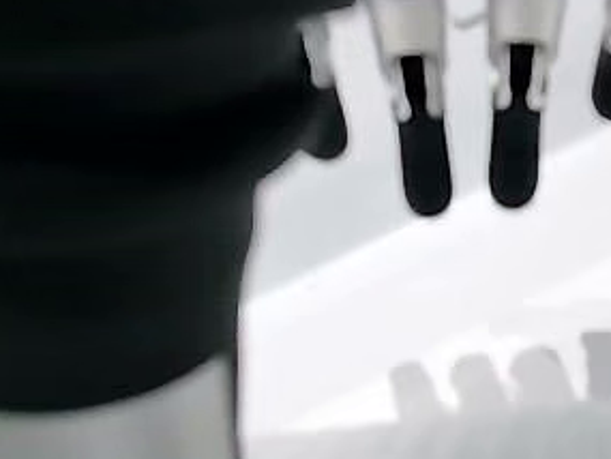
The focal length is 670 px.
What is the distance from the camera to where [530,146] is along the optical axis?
159 millimetres

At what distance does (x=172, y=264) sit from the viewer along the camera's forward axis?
0.07 m

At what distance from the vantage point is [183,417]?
78 millimetres

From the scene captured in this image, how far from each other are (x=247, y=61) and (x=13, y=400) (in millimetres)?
41

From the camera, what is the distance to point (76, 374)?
70 mm

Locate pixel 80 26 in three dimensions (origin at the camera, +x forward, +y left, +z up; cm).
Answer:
(5.1, 1.5, 1.3)

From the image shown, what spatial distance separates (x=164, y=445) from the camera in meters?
0.08

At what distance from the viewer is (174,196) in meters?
0.06

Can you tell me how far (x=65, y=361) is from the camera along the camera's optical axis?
0.07 meters

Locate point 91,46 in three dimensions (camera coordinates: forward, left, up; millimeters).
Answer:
(51, 14, 12)

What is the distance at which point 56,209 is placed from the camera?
5.7 centimetres

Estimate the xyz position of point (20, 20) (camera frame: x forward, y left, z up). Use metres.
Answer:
(0.050, 0.018, 0.013)

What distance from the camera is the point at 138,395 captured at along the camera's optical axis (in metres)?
0.07
